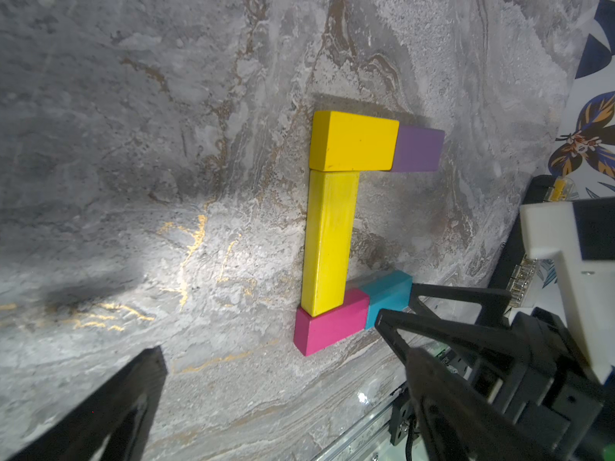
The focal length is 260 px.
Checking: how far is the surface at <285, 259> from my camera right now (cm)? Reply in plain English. About 16.2 centimeters from the camera.
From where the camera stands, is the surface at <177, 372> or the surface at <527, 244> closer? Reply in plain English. The surface at <177, 372> is the nearer one.
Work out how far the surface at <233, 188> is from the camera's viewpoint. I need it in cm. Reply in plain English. About 12.7 centimeters.
